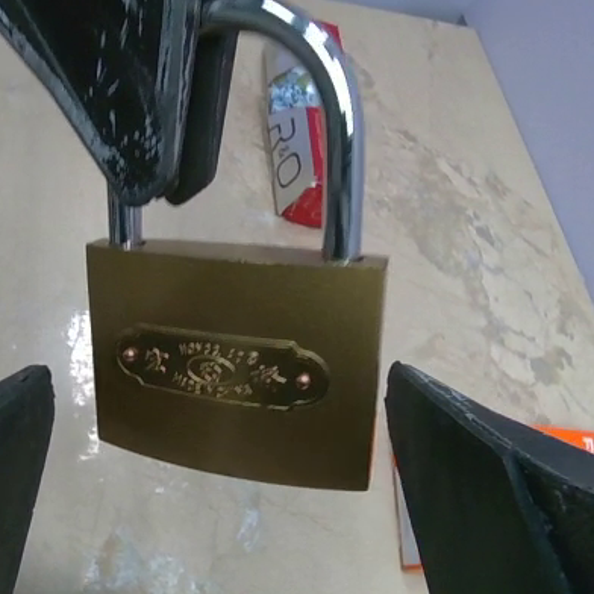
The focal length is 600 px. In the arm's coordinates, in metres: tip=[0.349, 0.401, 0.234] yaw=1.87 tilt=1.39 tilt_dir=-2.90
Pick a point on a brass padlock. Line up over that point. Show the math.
Brass padlock: at (237, 350)
Where the gripper would land: (218, 377)
Offset right in the image ≈ -0.004 m
Offset up in the image ≈ -0.004 m
Image right, in the arm's axes = (cos(yaw), sin(yaw)) = (cos(1.87), sin(1.87)) = (-0.295, 0.956)
Image up, in the arm's axes = (-sin(yaw), cos(yaw)) = (-0.956, -0.295)
Move = offset right · image right + offset up · image up = -0.004 · (-0.295, 0.956) + (-0.004) · (-0.956, -0.295) = (0.005, -0.003) m
New position = tip + move = (0.349, 0.401) + (0.005, -0.003) = (0.354, 0.398) m
Length of the move = √(0.005² + (-0.003)²) = 0.006 m
Already lined up (within 0.02 m)? 0.006 < 0.02, so yes
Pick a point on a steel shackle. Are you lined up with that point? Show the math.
Steel shackle: at (281, 23)
Where the gripper would land: (218, 377)
Offset right in the image ≈ -0.010 m (as if seen from straight overhead; perspective puts the point's pixel right of the landing spot)
Offset up in the image ≈ 0.045 m
Image right, in the arm's axes = (cos(yaw), sin(yaw)) = (cos(1.87), sin(1.87)) = (-0.295, 0.956)
Image up, in the arm's axes = (-sin(yaw), cos(yaw)) = (-0.956, -0.295)
Move = offset right · image right + offset up · image up = -0.010 · (-0.295, 0.956) + 0.045 · (-0.956, -0.295) = (-0.040, -0.023) m
New position = tip + move = (0.349, 0.401) + (-0.040, -0.023) = (0.309, 0.378) m
Length of the move = √((-0.040)² + (-0.023)²) = 0.046 m
Lined up (within 0.02 m)? 0.046 ≥ 0.02, so no
